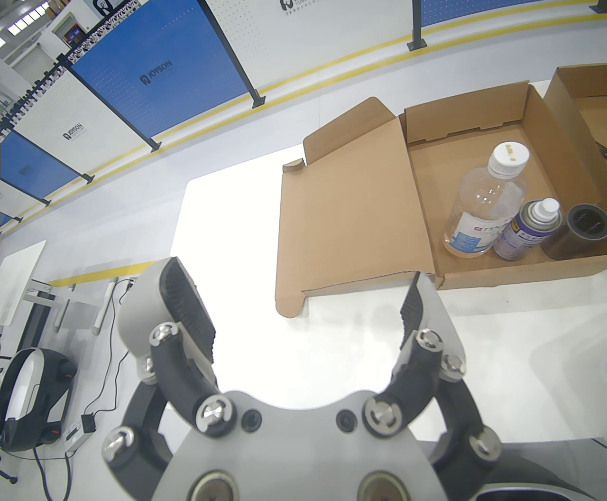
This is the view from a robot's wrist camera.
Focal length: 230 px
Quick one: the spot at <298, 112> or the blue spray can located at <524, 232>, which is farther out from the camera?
The spot at <298, 112>.

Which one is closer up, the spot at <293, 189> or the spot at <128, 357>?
The spot at <293, 189>.

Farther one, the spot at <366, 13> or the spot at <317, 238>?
The spot at <366, 13>.

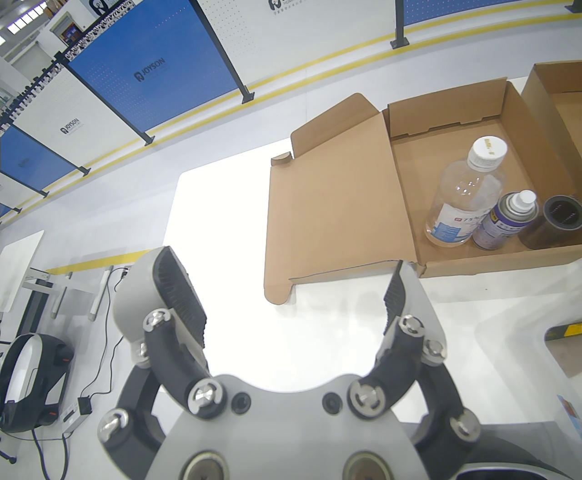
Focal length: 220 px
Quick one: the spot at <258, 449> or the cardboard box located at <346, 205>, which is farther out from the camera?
The cardboard box located at <346, 205>.

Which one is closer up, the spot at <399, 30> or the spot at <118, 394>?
The spot at <118, 394>.

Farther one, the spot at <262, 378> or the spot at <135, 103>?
The spot at <135, 103>.

